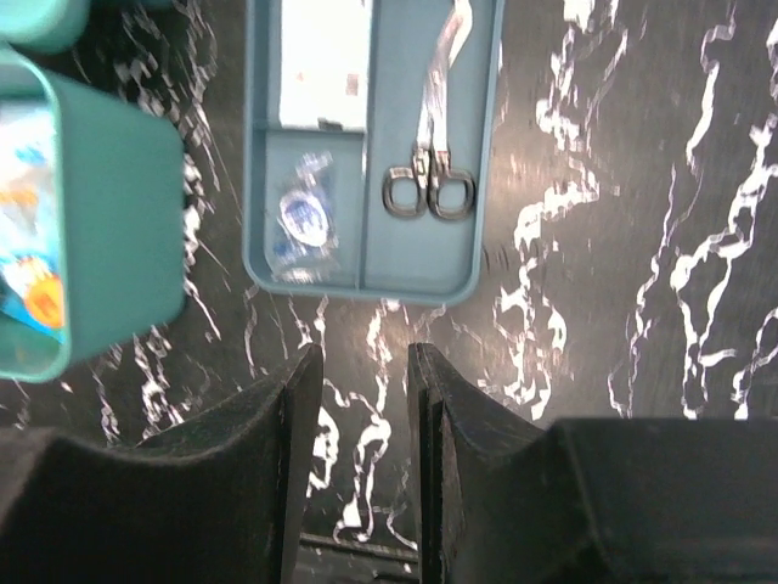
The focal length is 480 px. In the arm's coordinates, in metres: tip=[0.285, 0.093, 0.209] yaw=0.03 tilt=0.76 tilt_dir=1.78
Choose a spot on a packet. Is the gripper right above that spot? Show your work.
Packet: pixel (33, 187)
Where the gripper would land: (414, 284)
Gap right in the picture ≈ -0.228 m
Gap up in the picture ≈ 0.062 m
Picture right, in the arm's axes = (cos(yaw), sin(yaw)) = (cos(0.03), sin(0.03)) = (1.000, 0.030)
Picture up, in the arm's axes = (-sin(yaw), cos(yaw)) = (-0.030, 1.000)
Move = gap right · picture right + gap up · picture up = -0.228 · (1.000, 0.030) + 0.062 · (-0.030, 1.000) = (-0.230, 0.055) m
New position = tip + move = (0.285, 0.093) + (-0.230, 0.055) = (0.055, 0.148) m
Distance to move = √((-0.230)² + 0.055²) = 0.236 m
Lined up (within 0.02 m)? 0.236 ≥ 0.02, so no
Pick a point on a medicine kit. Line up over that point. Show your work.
Medicine kit: pixel (90, 164)
Where the gripper would land: (414, 284)
Gap right in the picture ≈ -0.160 m
Gap up in the picture ≈ 0.070 m
Picture right, in the arm's axes = (cos(yaw), sin(yaw)) = (cos(0.03), sin(0.03)) = (1.000, 0.030)
Picture up, in the arm's axes = (-sin(yaw), cos(yaw)) = (-0.030, 1.000)
Move = gap right · picture right + gap up · picture up = -0.160 · (1.000, 0.030) + 0.070 · (-0.030, 1.000) = (-0.162, 0.065) m
New position = tip + move = (0.285, 0.093) + (-0.162, 0.065) = (0.123, 0.158) m
Distance to move = √((-0.162)² + 0.065²) = 0.175 m
Already lined up (within 0.02 m)? 0.175 ≥ 0.02, so no
